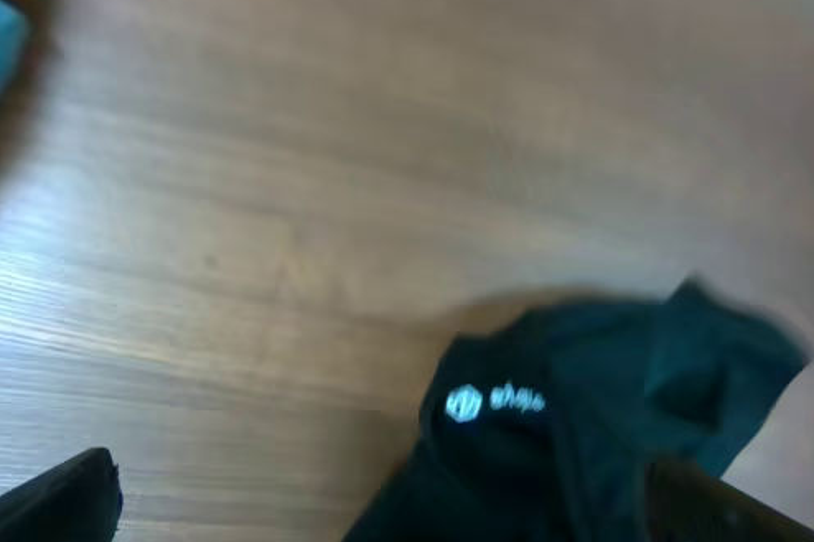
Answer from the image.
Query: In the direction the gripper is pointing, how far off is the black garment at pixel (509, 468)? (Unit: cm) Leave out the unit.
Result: 18.3
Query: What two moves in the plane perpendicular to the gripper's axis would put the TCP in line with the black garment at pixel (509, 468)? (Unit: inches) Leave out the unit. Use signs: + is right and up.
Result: (3.2, -7.1)
